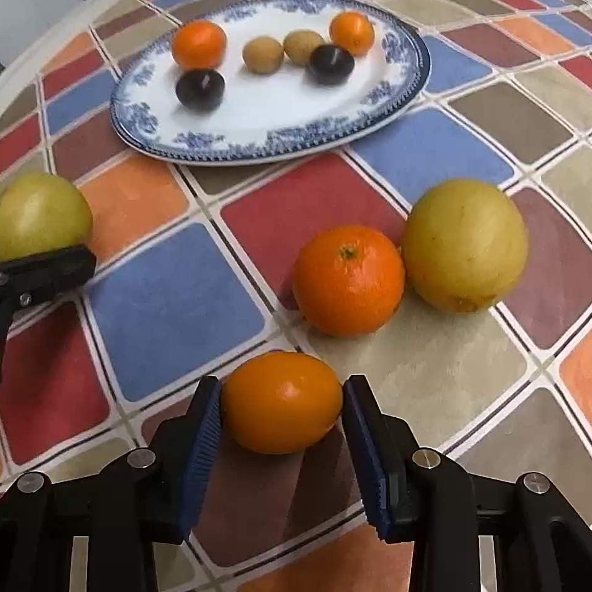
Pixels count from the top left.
To bring the big yellow-green fruit at (x=464, y=246) horizontally closer to the small orange at (x=347, y=280), is moving it leftward in the image the wrong way?
Answer:
no
Suppose a straight sweep across the picture passes the big yellow-green fruit at (x=464, y=246) and then the small orange at (x=347, y=280). Does it end on the left or right side?
Answer:
left
